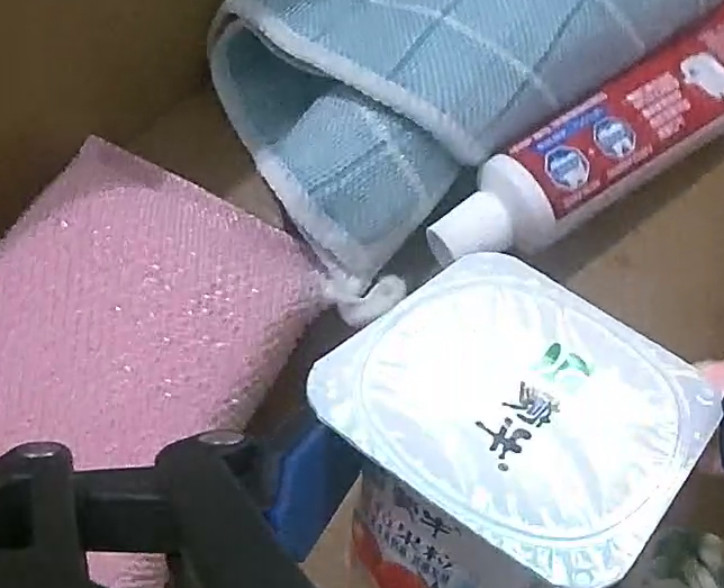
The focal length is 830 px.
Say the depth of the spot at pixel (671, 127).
Around 210mm.
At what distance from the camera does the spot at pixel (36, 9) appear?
Around 186mm.
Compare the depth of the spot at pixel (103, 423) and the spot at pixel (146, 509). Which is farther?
The spot at pixel (103, 423).
